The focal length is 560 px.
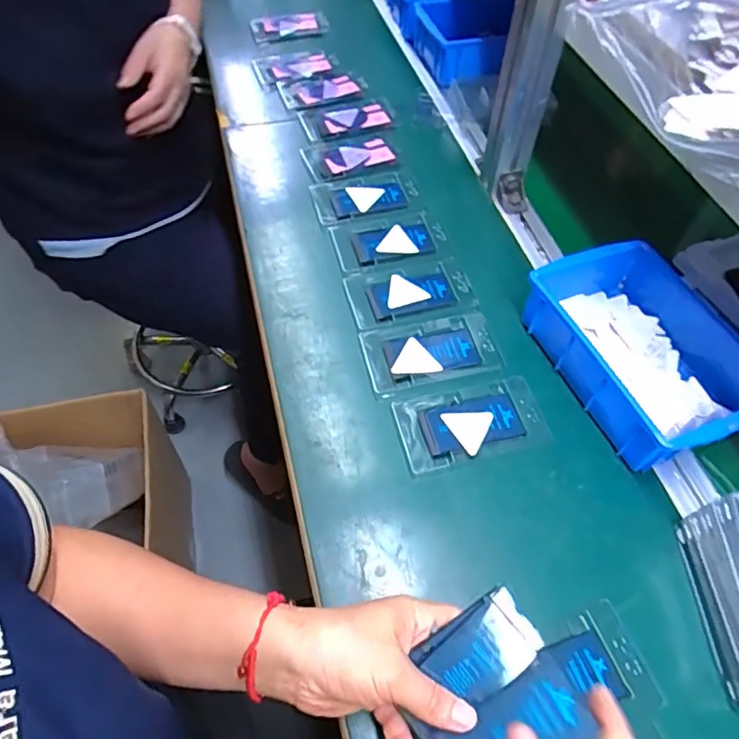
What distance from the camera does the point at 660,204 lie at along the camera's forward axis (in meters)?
1.371

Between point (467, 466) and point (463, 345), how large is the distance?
0.124 m

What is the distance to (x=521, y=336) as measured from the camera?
539 mm

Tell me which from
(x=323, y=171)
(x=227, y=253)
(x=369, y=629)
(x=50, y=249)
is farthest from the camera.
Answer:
(x=227, y=253)

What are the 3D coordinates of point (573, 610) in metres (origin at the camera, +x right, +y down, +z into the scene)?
(0.147, 0.174, 0.403)

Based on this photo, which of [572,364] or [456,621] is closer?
[456,621]

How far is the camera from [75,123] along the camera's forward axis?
0.722 meters

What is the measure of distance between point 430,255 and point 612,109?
848 millimetres

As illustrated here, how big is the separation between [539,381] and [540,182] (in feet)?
3.216

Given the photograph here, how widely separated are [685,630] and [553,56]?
50.8cm

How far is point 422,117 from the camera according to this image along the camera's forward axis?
739 mm

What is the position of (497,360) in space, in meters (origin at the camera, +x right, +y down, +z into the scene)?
(0.120, -0.008, 0.523)

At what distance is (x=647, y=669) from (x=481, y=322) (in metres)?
0.312

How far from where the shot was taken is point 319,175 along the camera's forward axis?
0.682 m

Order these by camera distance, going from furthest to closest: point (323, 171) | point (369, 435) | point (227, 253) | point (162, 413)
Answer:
1. point (162, 413)
2. point (227, 253)
3. point (323, 171)
4. point (369, 435)

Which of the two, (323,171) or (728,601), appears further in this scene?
(323,171)

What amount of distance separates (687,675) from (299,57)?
0.864 m

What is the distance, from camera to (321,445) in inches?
18.89

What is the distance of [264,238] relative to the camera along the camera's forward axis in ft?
2.059

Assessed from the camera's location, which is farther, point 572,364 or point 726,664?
point 572,364

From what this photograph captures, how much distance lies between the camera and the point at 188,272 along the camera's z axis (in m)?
0.890

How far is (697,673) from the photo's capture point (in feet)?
1.275

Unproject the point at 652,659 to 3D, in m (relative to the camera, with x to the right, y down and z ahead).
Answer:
(0.196, 0.201, 0.387)
